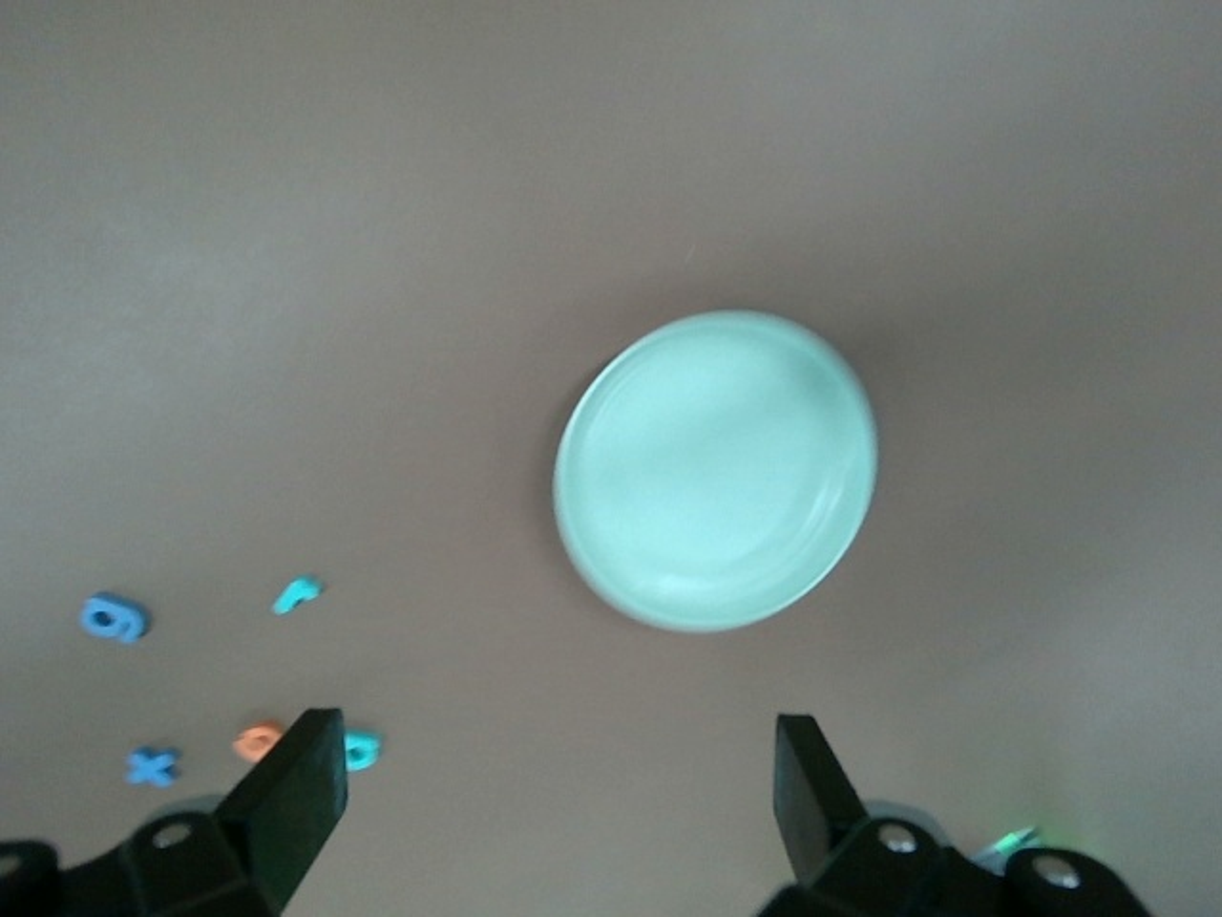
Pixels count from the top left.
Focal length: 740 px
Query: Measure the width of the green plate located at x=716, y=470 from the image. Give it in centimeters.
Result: 20.6
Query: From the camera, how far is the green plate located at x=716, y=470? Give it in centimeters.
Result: 46.9
